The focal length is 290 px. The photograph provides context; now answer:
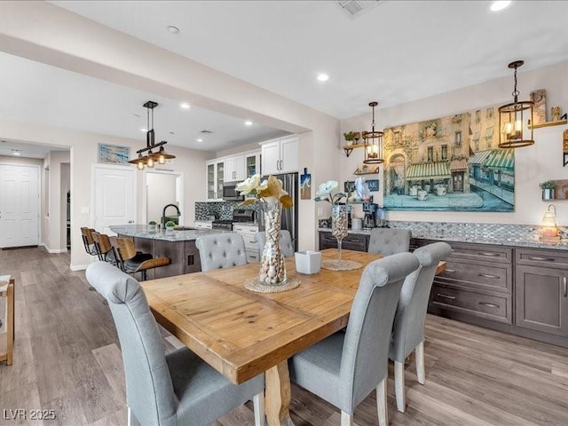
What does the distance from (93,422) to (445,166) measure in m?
4.11

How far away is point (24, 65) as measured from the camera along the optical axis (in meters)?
2.91

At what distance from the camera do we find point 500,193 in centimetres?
323

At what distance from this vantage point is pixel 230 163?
6.51 m

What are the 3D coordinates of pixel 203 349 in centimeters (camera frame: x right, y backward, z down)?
(-29, -104, 49)

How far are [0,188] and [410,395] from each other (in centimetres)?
1044

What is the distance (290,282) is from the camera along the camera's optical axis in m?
1.79

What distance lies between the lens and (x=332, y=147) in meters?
4.52

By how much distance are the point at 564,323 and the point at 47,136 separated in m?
7.47

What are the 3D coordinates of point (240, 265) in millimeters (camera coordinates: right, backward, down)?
(-353, -2359, 434)

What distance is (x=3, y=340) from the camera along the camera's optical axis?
2393mm

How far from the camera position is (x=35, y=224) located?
27.4 ft

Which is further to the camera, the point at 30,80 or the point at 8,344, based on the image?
the point at 30,80

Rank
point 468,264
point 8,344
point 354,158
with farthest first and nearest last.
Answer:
1. point 354,158
2. point 468,264
3. point 8,344

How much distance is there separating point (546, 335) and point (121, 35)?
4572 mm

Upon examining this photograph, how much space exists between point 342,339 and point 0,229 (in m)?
10.1

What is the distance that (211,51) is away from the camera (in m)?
2.67

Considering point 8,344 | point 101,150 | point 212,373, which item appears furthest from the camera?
point 101,150

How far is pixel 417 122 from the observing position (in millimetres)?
3832

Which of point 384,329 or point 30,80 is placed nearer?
point 384,329

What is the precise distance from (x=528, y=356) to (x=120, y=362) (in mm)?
3370

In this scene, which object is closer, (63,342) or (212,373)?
(212,373)

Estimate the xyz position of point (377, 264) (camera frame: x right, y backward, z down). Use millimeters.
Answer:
(385, -1181, 213)
